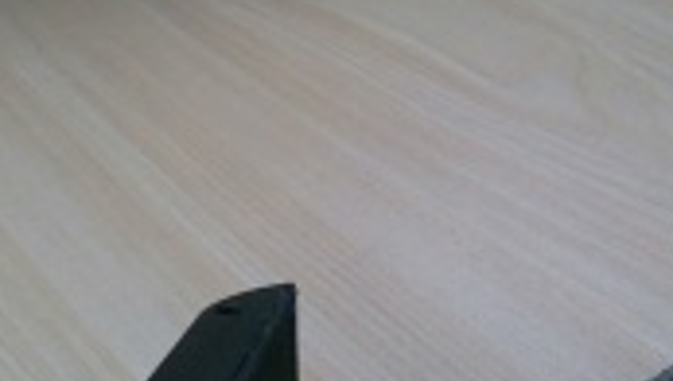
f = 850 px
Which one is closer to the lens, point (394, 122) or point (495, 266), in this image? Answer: Point (495, 266)
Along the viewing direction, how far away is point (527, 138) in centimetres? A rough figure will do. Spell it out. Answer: Twenty-two centimetres
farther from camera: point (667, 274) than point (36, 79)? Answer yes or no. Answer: No
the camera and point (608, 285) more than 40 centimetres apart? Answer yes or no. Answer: No
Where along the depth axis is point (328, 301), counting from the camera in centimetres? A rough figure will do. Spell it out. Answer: Nineteen centimetres
